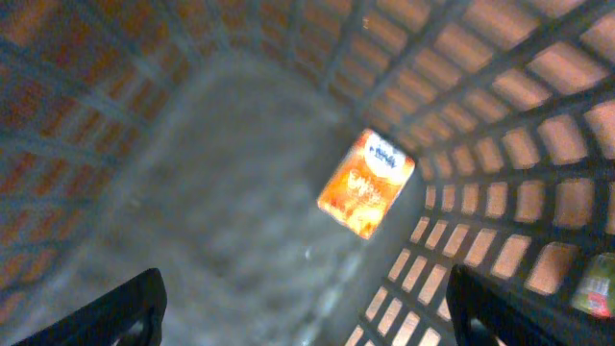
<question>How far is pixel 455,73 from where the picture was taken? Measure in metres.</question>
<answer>0.169 m.</answer>
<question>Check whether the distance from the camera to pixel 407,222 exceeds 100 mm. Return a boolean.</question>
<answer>True</answer>
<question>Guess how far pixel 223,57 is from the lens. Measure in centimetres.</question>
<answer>25.7 cm.</answer>
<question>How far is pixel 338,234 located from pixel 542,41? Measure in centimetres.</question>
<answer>19.4 cm.</answer>
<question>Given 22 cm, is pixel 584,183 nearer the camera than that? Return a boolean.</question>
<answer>True</answer>
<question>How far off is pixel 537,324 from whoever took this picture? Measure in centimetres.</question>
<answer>6.4 cm.</answer>
